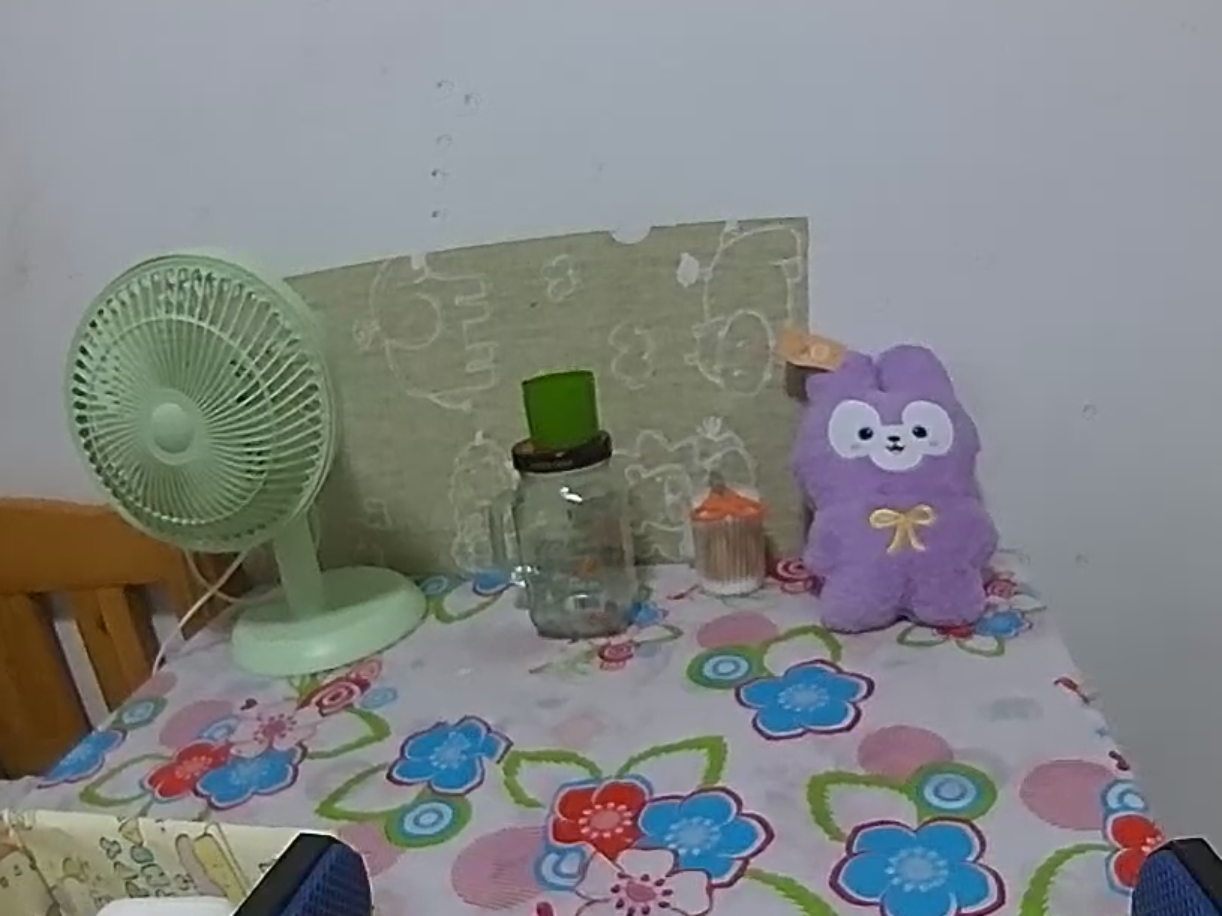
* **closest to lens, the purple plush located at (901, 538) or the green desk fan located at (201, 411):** The green desk fan
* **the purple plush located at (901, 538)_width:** 0.122 m
